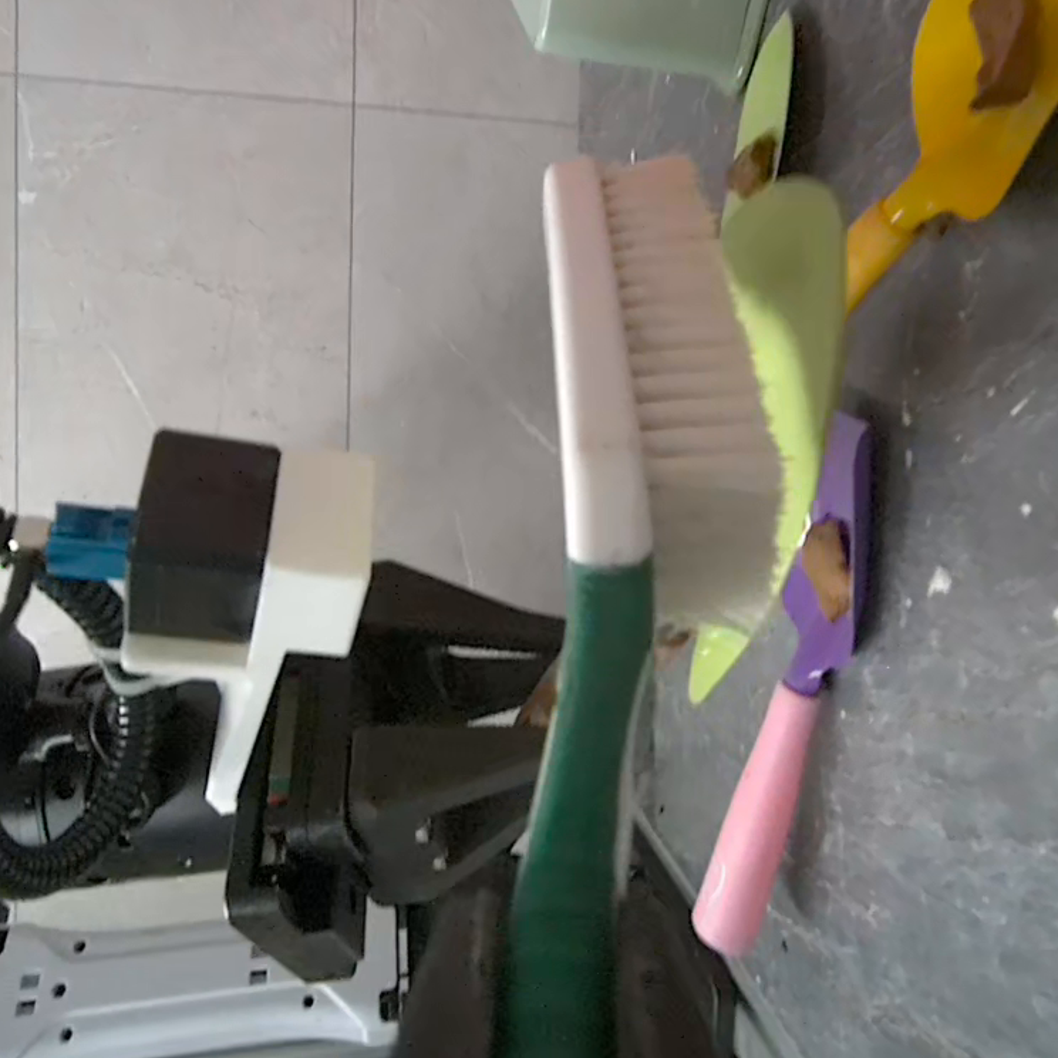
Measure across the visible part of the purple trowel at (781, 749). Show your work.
Physical span ≈ 19.6 cm
Edges: (724, 955), (870, 433)
Span in the image = √((870 - 724)² + (955 - 433)²) = 542 px
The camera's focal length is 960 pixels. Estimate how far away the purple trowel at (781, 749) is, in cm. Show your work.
Distance from the camera = focal length × physical span / span in the image = 960 × 19.6 / 542 = 34.7 cm
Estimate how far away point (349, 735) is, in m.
0.241
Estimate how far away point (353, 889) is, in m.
0.243
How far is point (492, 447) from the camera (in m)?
0.813
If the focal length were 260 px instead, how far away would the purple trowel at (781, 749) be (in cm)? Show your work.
Distance from the camera = focal length × physical span / span in the image = 260 × 19.6 / 542 = 9.4 cm
